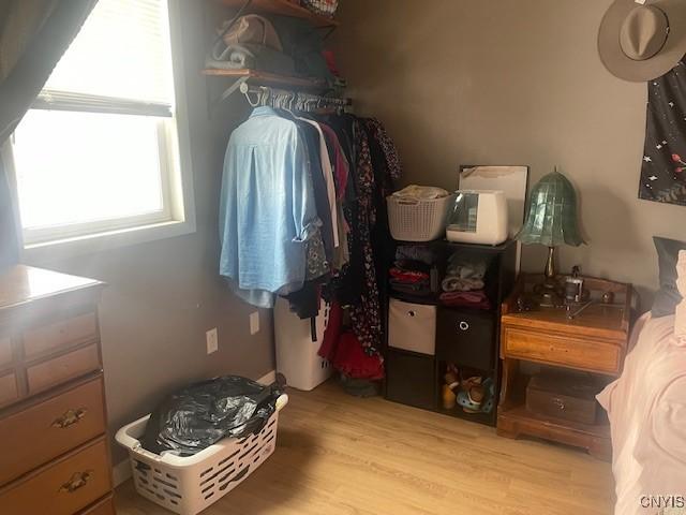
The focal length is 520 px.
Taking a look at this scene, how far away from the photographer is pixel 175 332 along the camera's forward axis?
7.77 feet

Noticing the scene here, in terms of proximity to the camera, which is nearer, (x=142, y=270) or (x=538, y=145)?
(x=142, y=270)

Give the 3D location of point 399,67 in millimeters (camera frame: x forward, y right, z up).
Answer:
(2955, 319, 1080)

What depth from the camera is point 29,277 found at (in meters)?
1.49

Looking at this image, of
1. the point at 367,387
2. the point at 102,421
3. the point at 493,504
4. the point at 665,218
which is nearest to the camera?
the point at 102,421

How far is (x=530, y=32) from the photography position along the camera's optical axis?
2.60m

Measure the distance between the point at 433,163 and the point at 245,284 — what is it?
130cm

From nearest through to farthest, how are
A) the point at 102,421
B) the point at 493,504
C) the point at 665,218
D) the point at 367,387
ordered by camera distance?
the point at 102,421 → the point at 493,504 → the point at 665,218 → the point at 367,387

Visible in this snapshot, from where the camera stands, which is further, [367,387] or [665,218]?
[367,387]

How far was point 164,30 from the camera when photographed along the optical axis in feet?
7.29

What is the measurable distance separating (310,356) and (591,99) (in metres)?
1.95

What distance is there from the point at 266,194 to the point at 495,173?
1258mm

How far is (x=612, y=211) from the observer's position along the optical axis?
254 cm

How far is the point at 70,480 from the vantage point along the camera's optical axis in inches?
57.4

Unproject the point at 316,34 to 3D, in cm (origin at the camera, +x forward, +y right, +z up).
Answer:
(279, -14, 119)

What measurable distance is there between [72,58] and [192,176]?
2.20 ft

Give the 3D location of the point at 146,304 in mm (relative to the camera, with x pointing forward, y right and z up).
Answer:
(2205, -833, -197)

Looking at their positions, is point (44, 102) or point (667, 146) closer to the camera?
point (44, 102)

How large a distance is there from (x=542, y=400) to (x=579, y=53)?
1.66m

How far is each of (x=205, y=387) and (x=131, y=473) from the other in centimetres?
46

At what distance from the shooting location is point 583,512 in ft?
6.51

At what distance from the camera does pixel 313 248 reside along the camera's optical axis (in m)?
2.30

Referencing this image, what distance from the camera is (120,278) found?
208 centimetres
